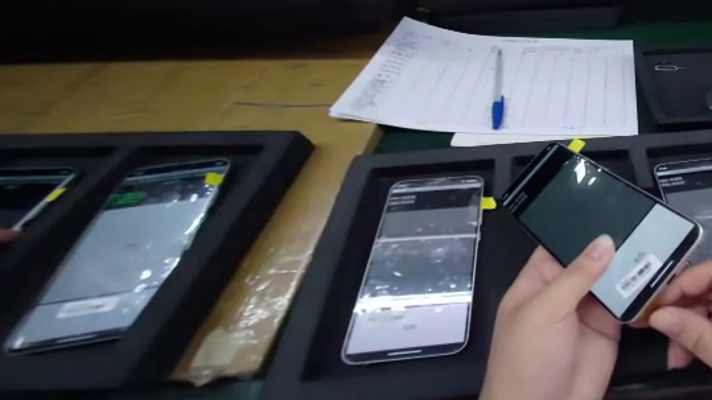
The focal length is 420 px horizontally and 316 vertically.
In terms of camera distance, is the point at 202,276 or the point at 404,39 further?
the point at 404,39

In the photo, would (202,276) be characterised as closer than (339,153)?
Yes

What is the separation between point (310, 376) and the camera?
335mm

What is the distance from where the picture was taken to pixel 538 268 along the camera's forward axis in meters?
0.256

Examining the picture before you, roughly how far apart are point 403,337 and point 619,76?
0.365m

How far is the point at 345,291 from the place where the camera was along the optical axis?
1.198 ft

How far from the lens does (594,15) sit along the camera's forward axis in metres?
0.455

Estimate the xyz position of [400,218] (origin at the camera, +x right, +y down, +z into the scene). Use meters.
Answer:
(0.031, 0.022, 0.383)

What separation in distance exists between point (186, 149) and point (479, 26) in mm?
331

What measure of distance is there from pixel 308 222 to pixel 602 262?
25.4 cm

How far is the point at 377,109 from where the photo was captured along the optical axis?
0.464 metres

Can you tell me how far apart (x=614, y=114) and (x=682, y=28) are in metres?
0.250

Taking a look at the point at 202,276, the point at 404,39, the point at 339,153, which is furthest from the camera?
the point at 404,39

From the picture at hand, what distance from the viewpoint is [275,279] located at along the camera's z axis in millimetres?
400

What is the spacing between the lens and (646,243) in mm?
200

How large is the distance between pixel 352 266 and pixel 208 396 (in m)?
0.115

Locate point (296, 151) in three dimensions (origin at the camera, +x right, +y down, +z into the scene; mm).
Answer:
(-49, -56, 442)

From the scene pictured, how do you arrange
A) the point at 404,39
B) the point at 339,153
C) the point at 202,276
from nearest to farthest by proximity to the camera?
the point at 202,276
the point at 339,153
the point at 404,39

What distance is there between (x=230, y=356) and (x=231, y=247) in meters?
0.089

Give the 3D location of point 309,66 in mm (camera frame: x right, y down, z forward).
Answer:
(-62, -201, 563)

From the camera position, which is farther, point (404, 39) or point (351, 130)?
point (404, 39)

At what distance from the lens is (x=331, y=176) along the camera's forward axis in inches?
16.99

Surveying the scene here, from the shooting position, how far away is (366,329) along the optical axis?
0.348 m
